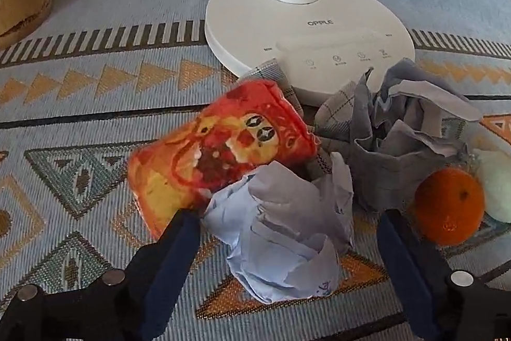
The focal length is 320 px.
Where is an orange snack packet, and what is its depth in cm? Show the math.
Pixel: (250, 127)
Opposite edges: (134, 195), (296, 110)
Span in pixels = sqrt((296 - 134)**2 + (195 - 110)**2) = 183 px
True span ~ 7.8 cm
Distance = focal length * true span / span in pixels = 320 * 7.8 / 183 = 13.6 cm
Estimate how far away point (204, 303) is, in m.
0.111
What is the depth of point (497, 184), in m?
0.134
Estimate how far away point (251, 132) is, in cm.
12.6
